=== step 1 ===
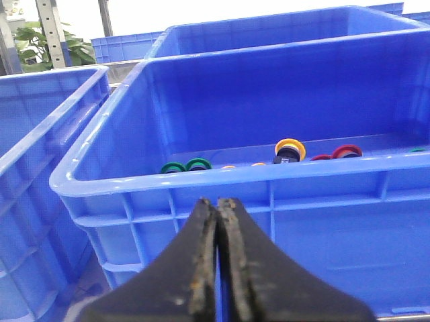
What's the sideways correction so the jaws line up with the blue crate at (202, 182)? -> 0.6 centimetres left, roughly.
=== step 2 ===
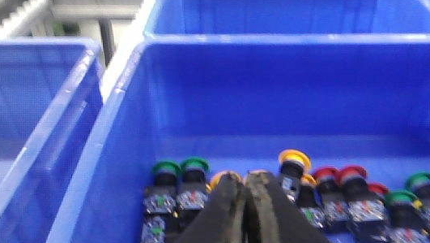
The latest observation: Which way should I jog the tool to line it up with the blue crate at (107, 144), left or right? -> From what I can see, left.
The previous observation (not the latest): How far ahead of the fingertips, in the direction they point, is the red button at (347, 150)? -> About 27.4 centimetres along the axis.
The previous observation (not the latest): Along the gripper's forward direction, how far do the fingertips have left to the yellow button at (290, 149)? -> About 28.2 centimetres, forward only.
